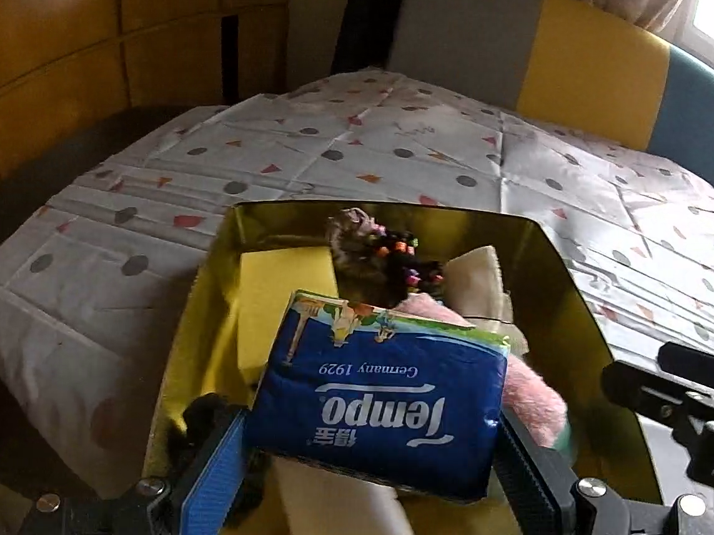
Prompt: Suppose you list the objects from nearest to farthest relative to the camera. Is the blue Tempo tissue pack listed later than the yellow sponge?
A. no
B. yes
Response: A

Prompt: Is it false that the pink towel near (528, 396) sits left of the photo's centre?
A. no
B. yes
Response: B

